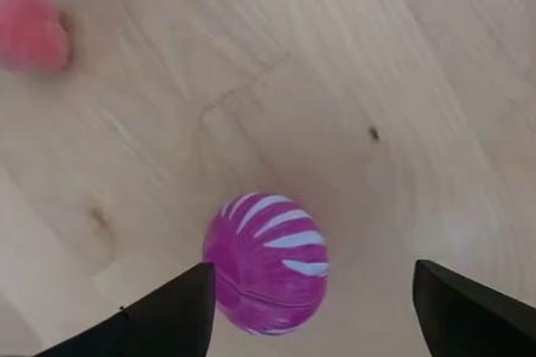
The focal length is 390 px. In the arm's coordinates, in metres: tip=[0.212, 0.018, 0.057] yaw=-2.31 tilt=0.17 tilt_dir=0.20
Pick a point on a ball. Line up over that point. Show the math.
Ball: at (264, 243)
Spot straight below the gripper: (314, 251)
Error right in the image ≈ -0.016 m
Error up in the image ≈ 0.003 m
Image right, in the arm's axes = (cos(yaw), sin(yaw)) = (cos(-2.31), sin(-2.31)) = (-0.674, -0.739)
Image up, in the arm's axes = (-sin(yaw), cos(yaw)) = (0.739, -0.674)
Move = error right × image right + error up × image up = -0.016 × (-0.674, -0.739) + 0.003 × (0.739, -0.674) = (0.013, 0.010) m
Goal = tip + move = (0.212, 0.018) + (0.013, 0.010) = (0.225, 0.028) m
Length of the move = √(0.013² + 0.010²) = 0.016 m
Lined up to begin with (within 0.02 m)? 0.016 < 0.02, so yes
